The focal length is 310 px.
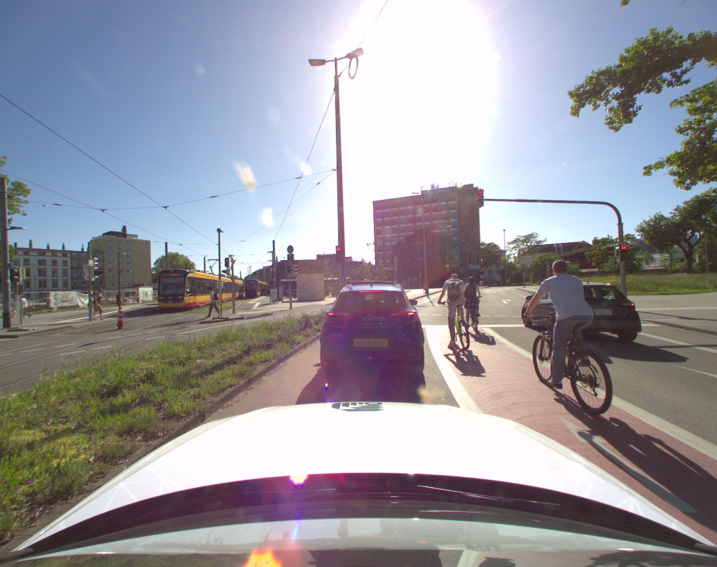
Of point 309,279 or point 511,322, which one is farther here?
point 309,279

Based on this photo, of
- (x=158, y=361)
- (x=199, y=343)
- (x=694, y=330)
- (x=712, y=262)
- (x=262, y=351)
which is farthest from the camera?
(x=712, y=262)

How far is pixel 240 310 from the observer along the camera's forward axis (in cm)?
2219

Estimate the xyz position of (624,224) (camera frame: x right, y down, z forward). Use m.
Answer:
(12.81, -2.83, 15.39)

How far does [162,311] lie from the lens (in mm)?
25896

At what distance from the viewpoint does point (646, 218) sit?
151ft

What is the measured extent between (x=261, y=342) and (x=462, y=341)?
469 centimetres

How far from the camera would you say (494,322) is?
464 inches

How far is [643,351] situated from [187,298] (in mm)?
26590

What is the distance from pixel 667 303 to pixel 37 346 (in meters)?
27.0

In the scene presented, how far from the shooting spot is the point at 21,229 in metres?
15.2

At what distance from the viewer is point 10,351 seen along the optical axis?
28.9 feet

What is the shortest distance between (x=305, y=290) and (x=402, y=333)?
2807 cm

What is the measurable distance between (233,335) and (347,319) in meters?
4.22

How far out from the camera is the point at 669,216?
44003mm

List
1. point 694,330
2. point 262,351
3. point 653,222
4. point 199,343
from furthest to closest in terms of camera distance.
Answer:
1. point 653,222
2. point 694,330
3. point 199,343
4. point 262,351

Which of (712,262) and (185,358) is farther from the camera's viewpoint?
(712,262)

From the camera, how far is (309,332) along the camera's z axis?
8.81 m

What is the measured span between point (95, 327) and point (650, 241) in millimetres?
61617

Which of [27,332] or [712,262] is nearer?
[27,332]

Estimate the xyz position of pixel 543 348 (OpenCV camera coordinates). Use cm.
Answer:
(278, 96, 478)

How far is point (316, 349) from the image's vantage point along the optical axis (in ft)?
24.4

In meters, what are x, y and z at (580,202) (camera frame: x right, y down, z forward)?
(10.69, -3.87, 15.35)
